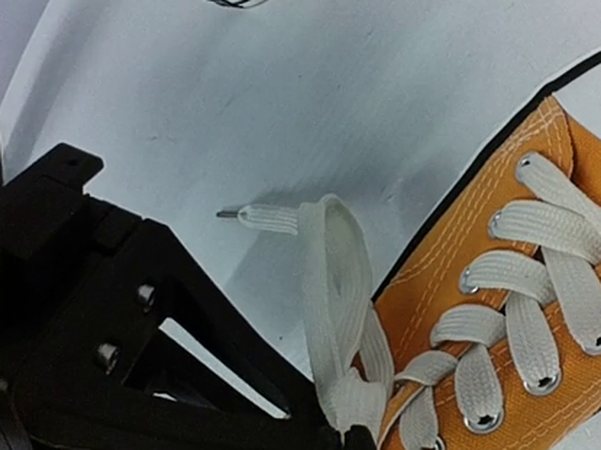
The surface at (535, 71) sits 16.2 cm from the camera.
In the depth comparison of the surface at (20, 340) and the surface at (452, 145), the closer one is the surface at (20, 340).
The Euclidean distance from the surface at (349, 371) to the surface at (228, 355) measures 3.3 cm.
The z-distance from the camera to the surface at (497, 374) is 10.7 cm.
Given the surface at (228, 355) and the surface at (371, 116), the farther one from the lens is the surface at (371, 116).
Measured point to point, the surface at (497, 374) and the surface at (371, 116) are 12.8 cm apart.
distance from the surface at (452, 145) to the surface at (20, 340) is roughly 15.6 cm
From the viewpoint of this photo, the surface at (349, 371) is 12.9 cm away.
